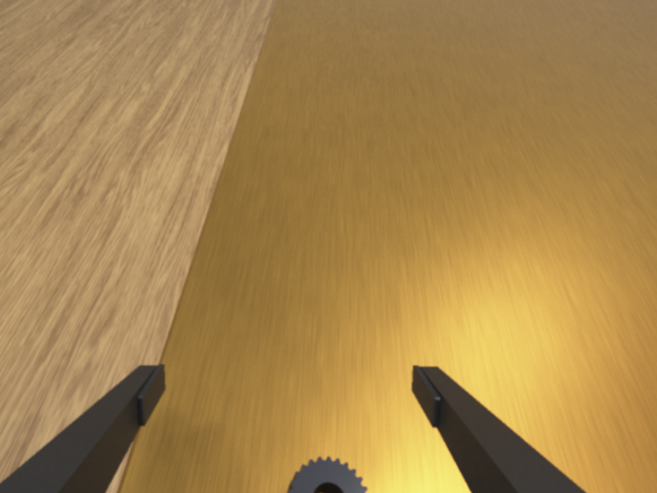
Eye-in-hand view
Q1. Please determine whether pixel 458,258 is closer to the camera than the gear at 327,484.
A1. No.

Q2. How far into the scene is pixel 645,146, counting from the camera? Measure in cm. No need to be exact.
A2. 36 centimetres.

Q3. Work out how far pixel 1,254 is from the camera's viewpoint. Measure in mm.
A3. 1002 millimetres.

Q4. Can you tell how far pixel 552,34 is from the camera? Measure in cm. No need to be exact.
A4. 50 centimetres.

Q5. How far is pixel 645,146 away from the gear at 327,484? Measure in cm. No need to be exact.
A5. 36 centimetres.

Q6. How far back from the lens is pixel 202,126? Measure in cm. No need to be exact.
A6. 148 centimetres.

